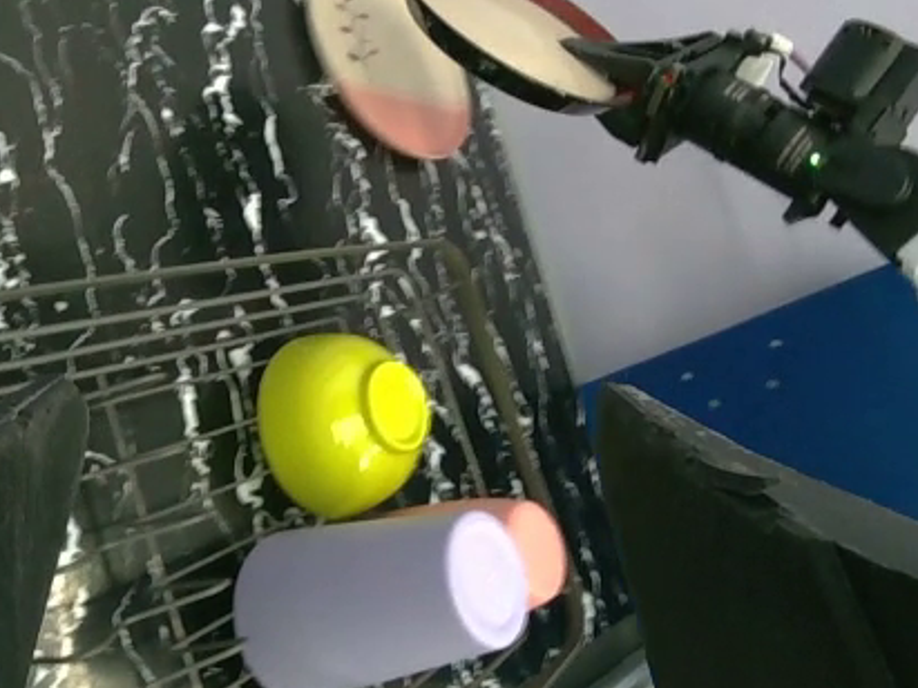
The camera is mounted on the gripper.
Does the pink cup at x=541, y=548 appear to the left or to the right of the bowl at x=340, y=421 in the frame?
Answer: Right.
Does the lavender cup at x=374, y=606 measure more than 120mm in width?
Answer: No.
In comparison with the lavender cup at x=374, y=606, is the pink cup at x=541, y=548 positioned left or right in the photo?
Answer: Right.
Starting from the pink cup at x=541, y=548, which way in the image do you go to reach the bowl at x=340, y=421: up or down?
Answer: Up.
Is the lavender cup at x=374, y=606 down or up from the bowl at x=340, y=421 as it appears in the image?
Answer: Down.
